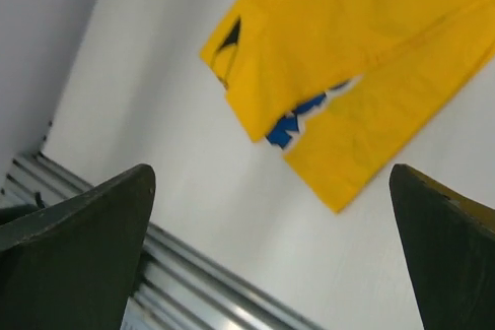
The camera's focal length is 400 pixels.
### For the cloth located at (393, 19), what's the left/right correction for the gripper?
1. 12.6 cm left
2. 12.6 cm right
2. 12.6 cm right

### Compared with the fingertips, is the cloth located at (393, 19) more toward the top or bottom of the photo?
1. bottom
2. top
2. top

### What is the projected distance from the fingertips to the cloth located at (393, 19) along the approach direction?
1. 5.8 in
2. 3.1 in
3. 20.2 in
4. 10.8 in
4. 10.8 in

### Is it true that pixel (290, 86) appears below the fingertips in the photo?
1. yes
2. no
2. no

